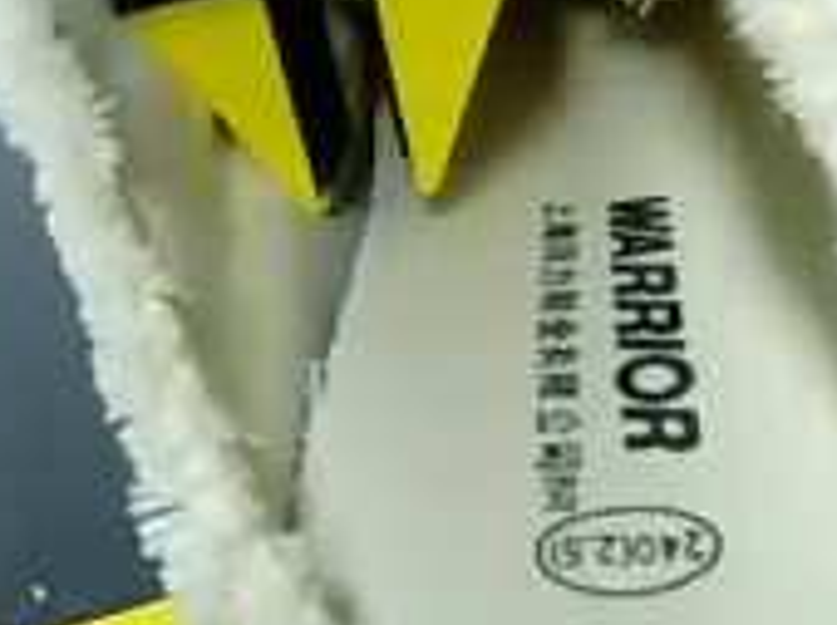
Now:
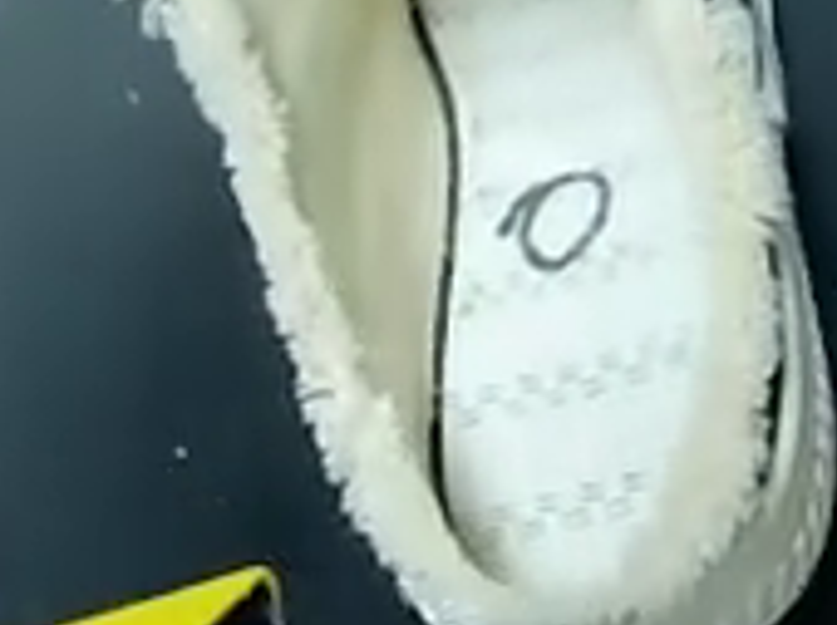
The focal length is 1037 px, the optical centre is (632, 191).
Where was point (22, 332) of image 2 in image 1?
out of view
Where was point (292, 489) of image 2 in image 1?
out of view
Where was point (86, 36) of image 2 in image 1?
hidden
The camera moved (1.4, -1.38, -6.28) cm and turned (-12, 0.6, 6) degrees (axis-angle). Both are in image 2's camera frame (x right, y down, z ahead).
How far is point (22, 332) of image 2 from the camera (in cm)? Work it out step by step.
Match in image 1: out of view, so can't triangulate
Depth by eye ≈ 23.8 cm
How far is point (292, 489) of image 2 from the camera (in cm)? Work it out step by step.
Match in image 1: out of view, so can't triangulate
Depth by eye ≈ 19.2 cm
